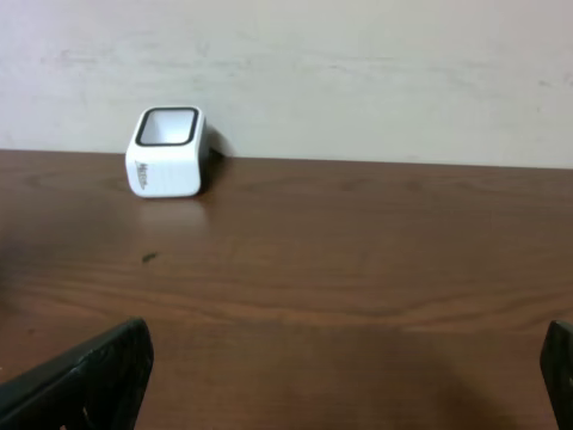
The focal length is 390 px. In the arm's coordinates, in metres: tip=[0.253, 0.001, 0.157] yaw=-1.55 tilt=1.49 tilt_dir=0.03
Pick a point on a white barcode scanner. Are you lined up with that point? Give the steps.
White barcode scanner: pixel (167, 153)
Going straight down, the gripper lands: below the picture
Offset right in the picture ≈ -0.219 m
Offset up in the picture ≈ 0.380 m
Picture right, in the arm's axes = (cos(yaw), sin(yaw)) = (cos(-1.55), sin(-1.55)) = (0.021, -1.000)
Picture up, in the arm's axes = (-sin(yaw), cos(yaw)) = (1.000, 0.021)
Move = offset right * picture right + offset up * picture up = -0.219 * (0.021, -1.000) + 0.380 * (1.000, 0.021) = (0.375, 0.227) m
Goal = tip + move = (0.253, 0.001) + (0.375, 0.227) = (0.628, 0.228) m
Length of the move = sqrt(0.375^2 + 0.227^2) = 0.438 m
Lined up (within 0.02 m)? 0.438 >= 0.02, so no
